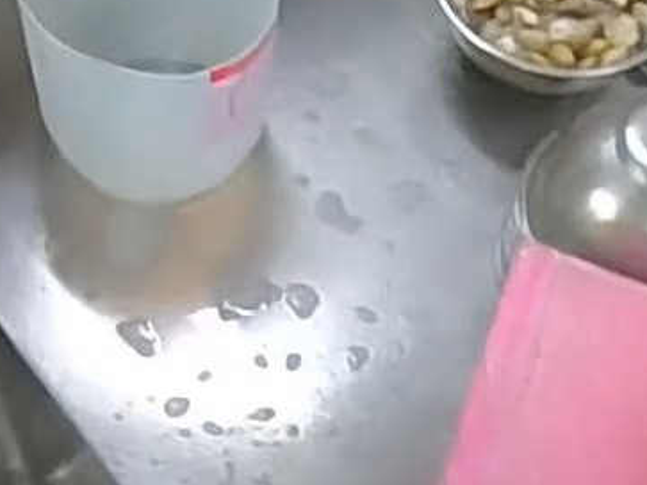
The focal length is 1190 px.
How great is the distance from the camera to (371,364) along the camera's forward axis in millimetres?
754

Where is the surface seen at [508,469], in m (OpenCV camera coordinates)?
(0.074, 0.091, 0.473)

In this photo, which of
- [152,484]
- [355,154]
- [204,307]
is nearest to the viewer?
[152,484]

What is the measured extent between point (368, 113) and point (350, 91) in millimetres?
23

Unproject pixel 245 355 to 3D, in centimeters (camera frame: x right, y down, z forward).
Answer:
(-5.0, 7.2, 75.3)

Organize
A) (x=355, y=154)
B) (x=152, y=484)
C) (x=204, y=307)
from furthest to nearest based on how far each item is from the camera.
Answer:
(x=355, y=154) → (x=204, y=307) → (x=152, y=484)

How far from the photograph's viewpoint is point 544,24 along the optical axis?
2.716ft

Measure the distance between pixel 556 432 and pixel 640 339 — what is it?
5.3 cm

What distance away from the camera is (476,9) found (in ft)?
2.744

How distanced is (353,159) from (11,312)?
259 mm

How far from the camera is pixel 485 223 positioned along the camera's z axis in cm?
82.2

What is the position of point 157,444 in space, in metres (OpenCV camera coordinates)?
(-0.100, 0.122, 0.712)

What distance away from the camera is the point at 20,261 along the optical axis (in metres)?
0.787

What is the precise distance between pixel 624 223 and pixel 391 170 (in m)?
0.196

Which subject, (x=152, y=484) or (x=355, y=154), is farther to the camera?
(x=355, y=154)

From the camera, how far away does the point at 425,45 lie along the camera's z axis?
0.916 metres

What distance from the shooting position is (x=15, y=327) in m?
0.759

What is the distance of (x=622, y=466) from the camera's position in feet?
1.550

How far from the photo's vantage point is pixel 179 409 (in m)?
0.726

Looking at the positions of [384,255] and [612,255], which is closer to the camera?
[612,255]

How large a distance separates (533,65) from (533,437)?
39.7 centimetres

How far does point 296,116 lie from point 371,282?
0.147 m
